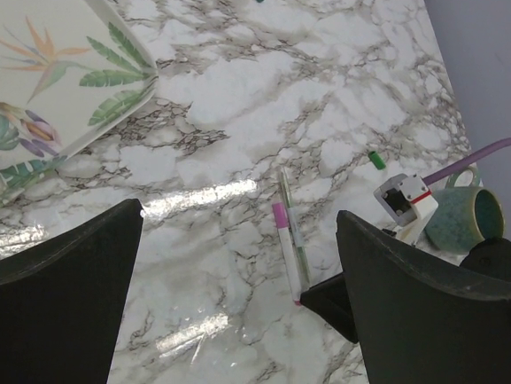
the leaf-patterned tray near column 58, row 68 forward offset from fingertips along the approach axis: 0.20 m
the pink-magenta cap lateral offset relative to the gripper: 0.04 m to the right
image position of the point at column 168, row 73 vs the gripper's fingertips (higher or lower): higher
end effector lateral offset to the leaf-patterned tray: 0.18 m to the left
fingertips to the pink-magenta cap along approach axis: 0.15 m
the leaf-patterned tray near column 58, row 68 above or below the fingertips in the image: above
